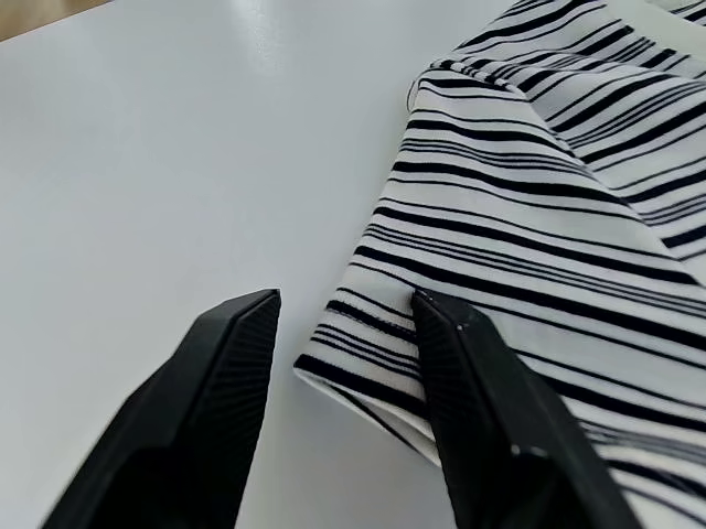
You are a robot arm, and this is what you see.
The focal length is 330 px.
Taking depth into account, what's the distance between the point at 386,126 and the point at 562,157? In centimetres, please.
About 6.8 centimetres
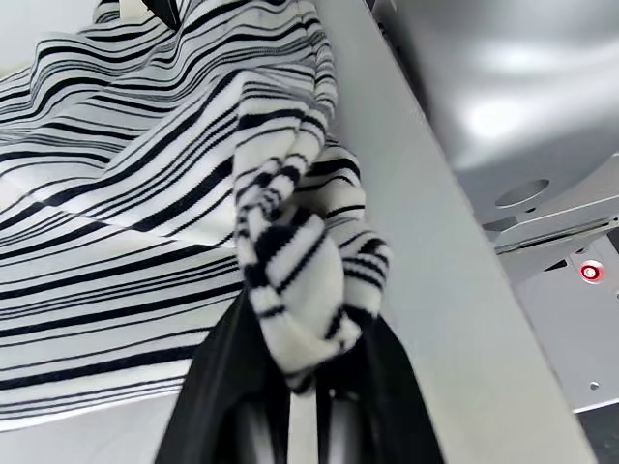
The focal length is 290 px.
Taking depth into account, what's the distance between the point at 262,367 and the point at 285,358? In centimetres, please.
About 0.5 centimetres
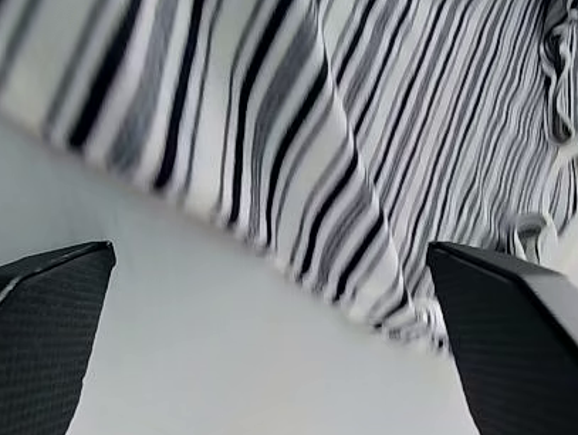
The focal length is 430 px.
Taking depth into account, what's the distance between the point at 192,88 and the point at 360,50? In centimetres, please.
About 7.3 centimetres
